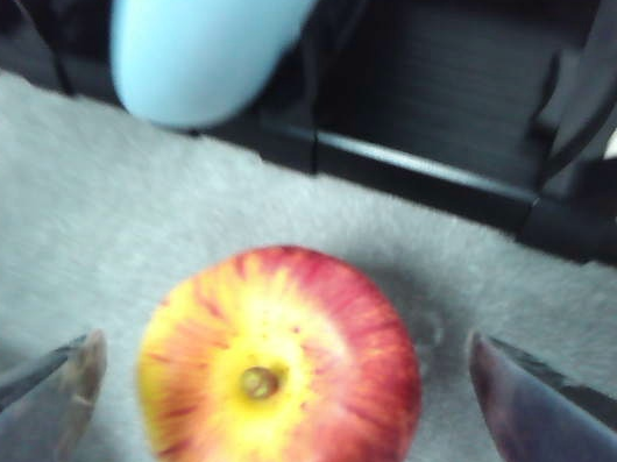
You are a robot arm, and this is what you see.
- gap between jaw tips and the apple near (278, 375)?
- 21mm
